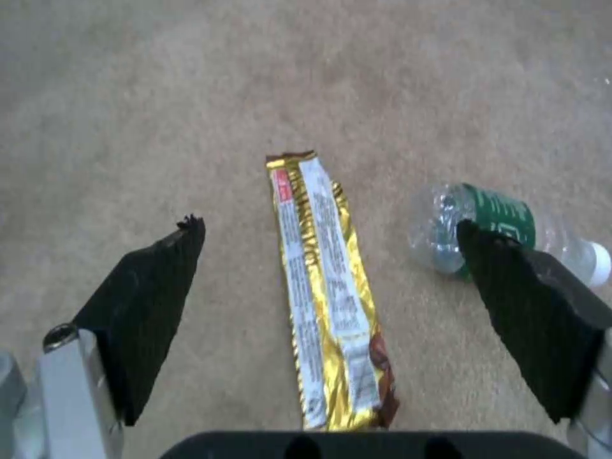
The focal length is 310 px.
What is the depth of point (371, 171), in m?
0.326
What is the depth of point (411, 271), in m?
0.277
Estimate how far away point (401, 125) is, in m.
0.372
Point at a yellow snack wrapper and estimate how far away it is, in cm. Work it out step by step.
Pixel: (328, 294)
Endpoints: (287, 296), (369, 285)
Size in pixels = √((369 - 287)² + (296 - 285)²) = 83 px
Real size ≈ 6.8 cm
Depth = focal length · real size / size in pixels = 310 · 6.8 / 83 = 25.4 cm
